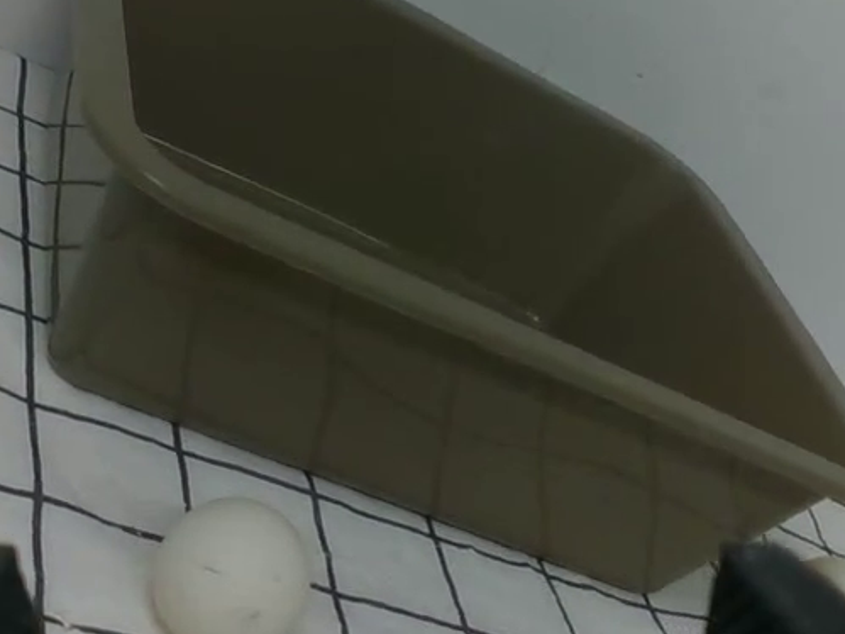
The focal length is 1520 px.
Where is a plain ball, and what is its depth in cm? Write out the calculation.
Pixel: (229, 568)
Edge pixels: (151, 578), (309, 578)
Size in pixels = 309 − 151 = 158 px
Actual size ≈ 4.0 cm
Depth = focal length × actual size / size in pixels = 1520 × 4.0 / 158 = 38.5 cm
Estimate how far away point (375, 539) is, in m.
0.477
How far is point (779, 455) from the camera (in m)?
0.469
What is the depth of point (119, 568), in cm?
39.9
